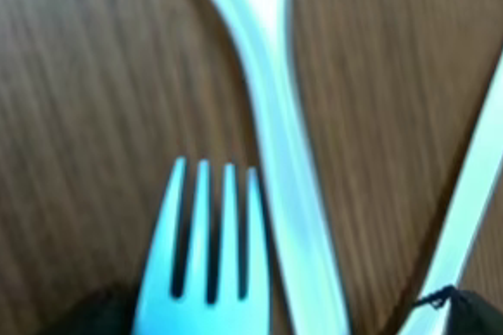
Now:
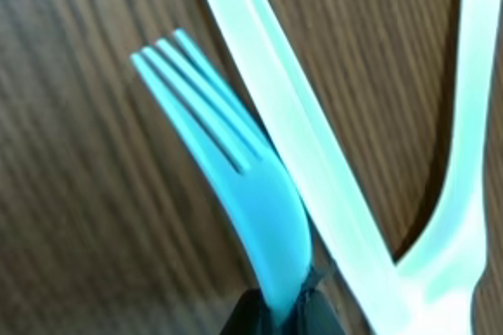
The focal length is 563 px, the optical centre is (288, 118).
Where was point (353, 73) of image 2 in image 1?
[403, 228]
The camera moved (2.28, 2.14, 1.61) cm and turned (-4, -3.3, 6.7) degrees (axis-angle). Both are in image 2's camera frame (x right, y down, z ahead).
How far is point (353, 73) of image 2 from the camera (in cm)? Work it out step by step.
Same point in image 1: (403, 228)
Lens distortion: small
With the camera's turn undone = (403, 228) rotated by (4, 3.3, -6.7) degrees = (446, 173)
Shift in y = 173 - 73 = 100 px
Pixels from centre = 173 - 118 = 55 px
Depth = (focal length × move down - pixels from centre × move ahead) / shift = (563 × 2.14 - 55 × 1.61) / 100 = (1204.82 - 88.55) / 100 = 1116.27 / 100 = 11.2 cm
